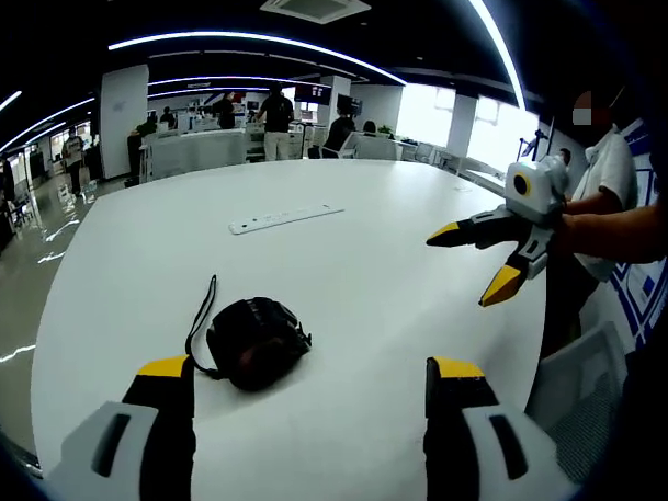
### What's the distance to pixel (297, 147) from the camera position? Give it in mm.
3246 millimeters

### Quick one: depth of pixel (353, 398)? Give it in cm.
20.4 centimeters

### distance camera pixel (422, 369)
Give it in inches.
9.5 inches

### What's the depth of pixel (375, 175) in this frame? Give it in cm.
103.3 centimeters

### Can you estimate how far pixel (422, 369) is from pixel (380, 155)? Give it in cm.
158.1 centimeters

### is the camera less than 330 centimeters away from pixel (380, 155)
yes

